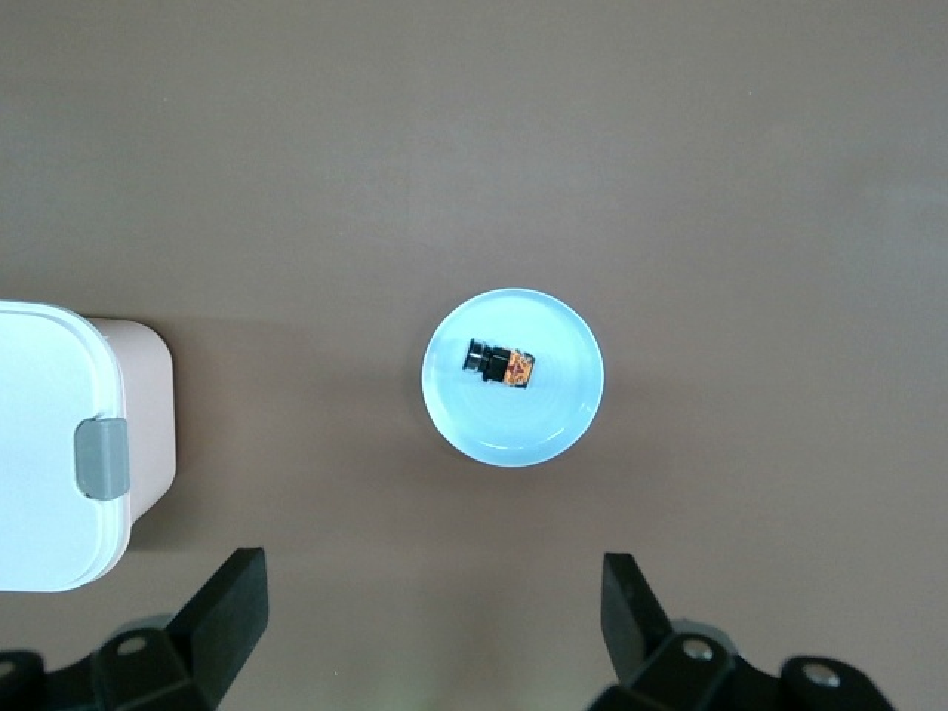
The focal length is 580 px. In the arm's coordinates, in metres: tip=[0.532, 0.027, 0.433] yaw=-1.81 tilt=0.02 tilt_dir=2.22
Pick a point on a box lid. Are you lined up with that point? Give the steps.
Box lid: at (64, 433)
Spot straight below the gripper: (467, 363)
Gap right in the picture ≈ -0.312 m
Gap up in the picture ≈ -0.029 m
Picture right, in the arm's axes = (cos(yaw), sin(yaw)) = (cos(-1.81), sin(-1.81)) = (-0.237, -0.972)
Picture up, in the arm's axes = (-sin(yaw), cos(yaw)) = (0.972, -0.237)
Move = gap right · picture right + gap up · picture up = -0.312 · (-0.237, -0.972) + (-0.029) · (0.972, -0.237) = (0.046, 0.310) m
New position = tip + move = (0.532, 0.027) + (0.046, 0.310) = (0.578, 0.337) m
Distance to move = √(0.046² + 0.310²) = 0.313 m
Lined up (within 0.02 m)? 0.313 ≥ 0.02, so no
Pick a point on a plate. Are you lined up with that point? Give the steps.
Plate: at (505, 425)
Spot straight below the gripper: (467, 363)
Gap right in the picture ≈ 0.038 m
Gap up in the picture ≈ -0.069 m
Picture right, in the arm's axes = (cos(yaw), sin(yaw)) = (cos(-1.81), sin(-1.81)) = (-0.237, -0.972)
Picture up, in the arm's axes = (-sin(yaw), cos(yaw)) = (0.972, -0.237)
Move = gap right · picture right + gap up · picture up = 0.038 · (-0.237, -0.972) + (-0.069) · (0.972, -0.237) = (-0.076, -0.021) m
New position = tip + move = (0.532, 0.027) + (-0.076, -0.021) = (0.456, 0.006) m
Distance to move = √((-0.076)² + (-0.021)²) = 0.079 m
Lined up (within 0.02 m)? 0.079 ≥ 0.02, so no
